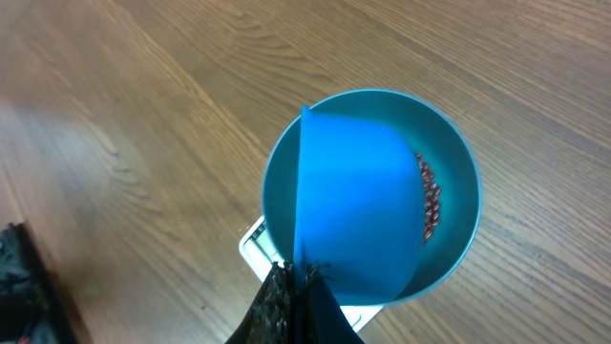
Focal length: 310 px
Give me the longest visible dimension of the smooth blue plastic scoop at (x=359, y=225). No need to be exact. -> Roughly 0.07 m.
